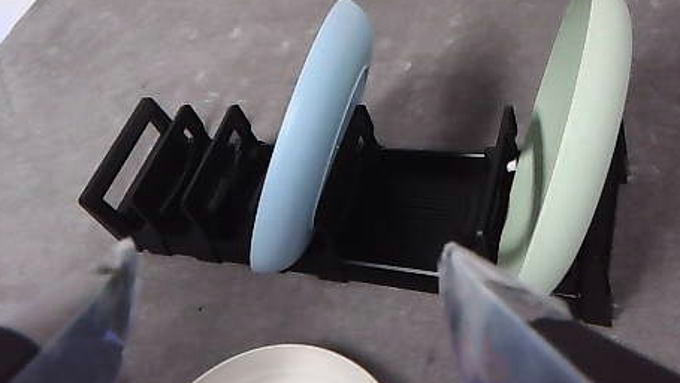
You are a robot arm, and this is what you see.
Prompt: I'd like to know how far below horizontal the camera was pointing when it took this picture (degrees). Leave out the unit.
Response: 49

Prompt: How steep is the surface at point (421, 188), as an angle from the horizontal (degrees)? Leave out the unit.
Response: 0

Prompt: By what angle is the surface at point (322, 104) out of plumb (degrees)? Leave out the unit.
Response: 6

